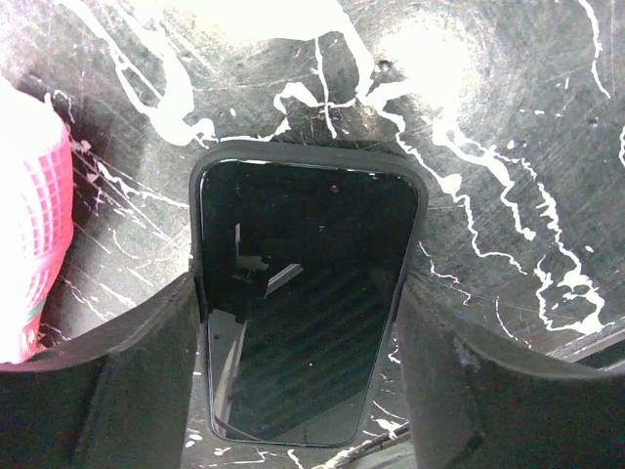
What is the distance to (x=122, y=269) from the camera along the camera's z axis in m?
0.15

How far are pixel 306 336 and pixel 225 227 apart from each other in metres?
0.06

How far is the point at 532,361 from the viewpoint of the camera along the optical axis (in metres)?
0.07

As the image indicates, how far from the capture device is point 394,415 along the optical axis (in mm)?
195

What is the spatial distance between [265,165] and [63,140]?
5.5 cm

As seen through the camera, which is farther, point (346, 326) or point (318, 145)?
point (346, 326)

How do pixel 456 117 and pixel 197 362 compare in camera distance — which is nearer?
pixel 456 117

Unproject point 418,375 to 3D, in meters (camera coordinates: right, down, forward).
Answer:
(0.034, 0.041, 0.113)

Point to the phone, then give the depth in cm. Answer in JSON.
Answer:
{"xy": [303, 322], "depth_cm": 14.8}

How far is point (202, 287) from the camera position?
13.8 centimetres

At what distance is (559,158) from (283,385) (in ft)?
0.45

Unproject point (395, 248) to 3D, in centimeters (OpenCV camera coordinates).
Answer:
(3.1, 0.4, 13.2)

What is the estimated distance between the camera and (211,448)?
211mm

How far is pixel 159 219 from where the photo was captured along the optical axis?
137 millimetres

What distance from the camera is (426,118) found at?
4.64 inches

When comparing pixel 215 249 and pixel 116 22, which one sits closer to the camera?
pixel 116 22

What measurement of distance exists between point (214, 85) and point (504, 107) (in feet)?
0.29

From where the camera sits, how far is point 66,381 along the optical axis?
6.2 centimetres
